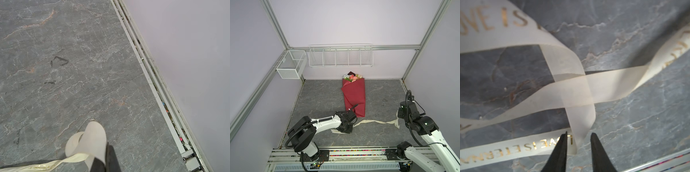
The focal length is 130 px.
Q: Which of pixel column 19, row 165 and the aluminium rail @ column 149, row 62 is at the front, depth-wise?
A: Pixel column 19, row 165.
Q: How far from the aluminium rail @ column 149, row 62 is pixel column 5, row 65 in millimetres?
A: 425 mm.
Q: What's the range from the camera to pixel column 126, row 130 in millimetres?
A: 341 mm.
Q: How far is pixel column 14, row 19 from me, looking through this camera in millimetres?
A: 380 mm.
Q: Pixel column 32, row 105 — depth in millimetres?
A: 309 mm.
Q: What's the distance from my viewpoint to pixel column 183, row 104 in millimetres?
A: 419 mm.
